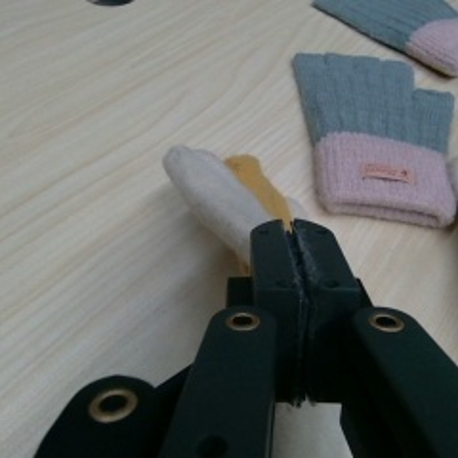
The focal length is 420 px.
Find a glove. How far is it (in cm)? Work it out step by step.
Pixel: (378, 121)
Endpoints: (312, 140), (447, 140)
Apparent size = 447 − 312 = 135 px
Actual size ≈ 9.1 cm
Distance = focal length × actual size / apparent size = 420 × 9.1 / 135 = 28.3 cm
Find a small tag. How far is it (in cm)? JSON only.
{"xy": [374, 170], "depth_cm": 24.3}
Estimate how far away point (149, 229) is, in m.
0.226
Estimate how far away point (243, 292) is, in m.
0.094
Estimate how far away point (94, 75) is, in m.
0.294
